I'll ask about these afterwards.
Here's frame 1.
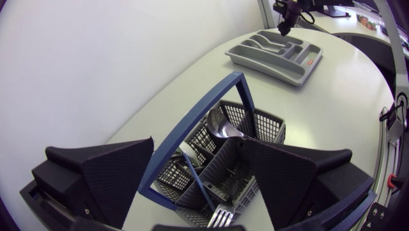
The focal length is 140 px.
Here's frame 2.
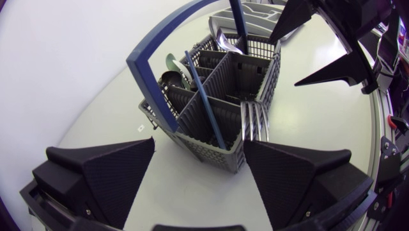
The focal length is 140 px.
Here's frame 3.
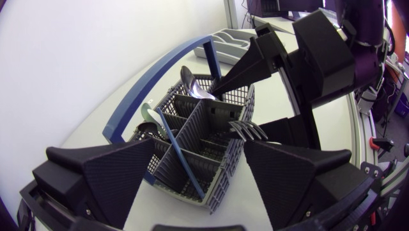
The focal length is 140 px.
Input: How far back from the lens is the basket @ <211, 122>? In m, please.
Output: about 0.270 metres
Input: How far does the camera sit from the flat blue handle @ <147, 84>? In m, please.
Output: about 0.127 metres
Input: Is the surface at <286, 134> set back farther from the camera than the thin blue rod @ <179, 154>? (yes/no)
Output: no
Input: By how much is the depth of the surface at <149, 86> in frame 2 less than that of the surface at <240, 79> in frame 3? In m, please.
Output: 0.038 metres
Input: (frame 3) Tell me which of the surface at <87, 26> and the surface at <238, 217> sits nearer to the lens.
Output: the surface at <238, 217>
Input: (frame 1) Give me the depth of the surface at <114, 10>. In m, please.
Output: about 0.450 metres
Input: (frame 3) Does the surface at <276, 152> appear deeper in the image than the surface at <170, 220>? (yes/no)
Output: no
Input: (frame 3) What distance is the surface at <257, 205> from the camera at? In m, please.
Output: about 0.193 metres
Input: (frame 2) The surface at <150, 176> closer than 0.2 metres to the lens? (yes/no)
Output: no
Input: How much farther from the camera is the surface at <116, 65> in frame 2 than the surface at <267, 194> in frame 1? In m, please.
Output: 0.500 metres
